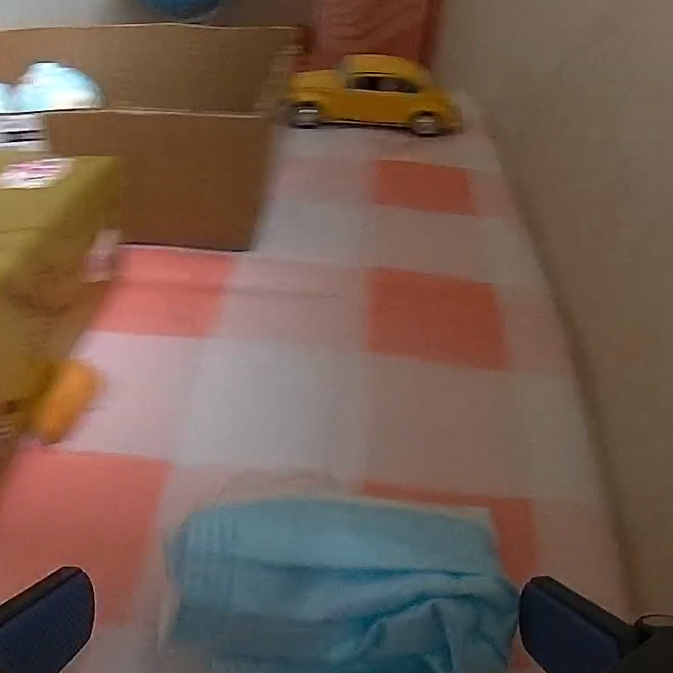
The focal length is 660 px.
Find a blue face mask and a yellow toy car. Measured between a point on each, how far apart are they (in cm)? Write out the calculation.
Blue face mask: at (294, 591), depth: about 11.4 cm
Yellow toy car: at (373, 90), depth: about 37.6 cm
Gap in the image plane: about 24.3 cm
Depth gap = 37.6 - 11.4 = 26.2 cm
Straight-line distance = sqrt(gap in the image plane^2 + depth gap^2) = sqrt(24.3^2 + 26.2^2) = 35.7 cm
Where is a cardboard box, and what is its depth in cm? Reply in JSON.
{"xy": [190, 117], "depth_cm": 23.1}
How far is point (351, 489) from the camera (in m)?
0.197
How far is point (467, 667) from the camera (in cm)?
11.5
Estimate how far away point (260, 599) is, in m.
0.113
